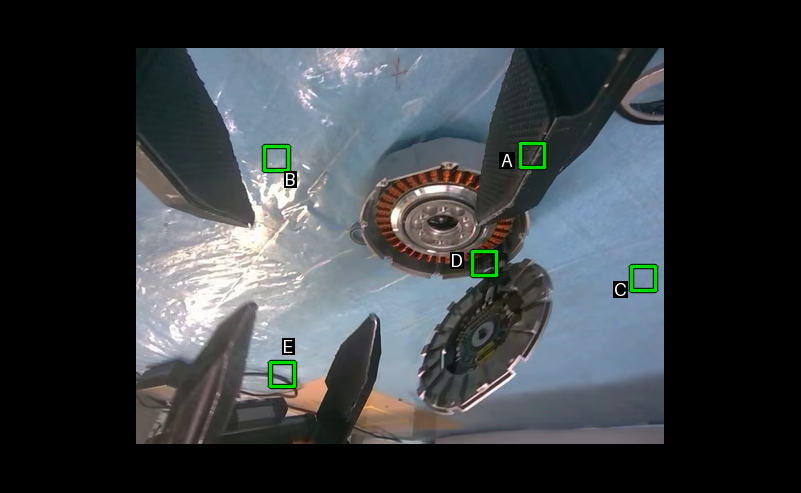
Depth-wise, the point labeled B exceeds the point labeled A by 13.2 centimeters.
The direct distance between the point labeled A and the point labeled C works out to 24.6 centimeters.
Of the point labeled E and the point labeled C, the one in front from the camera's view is the point labeled C.
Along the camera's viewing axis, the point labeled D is 20.2 centimeters out.
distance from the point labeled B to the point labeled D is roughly 14.3 centimeters
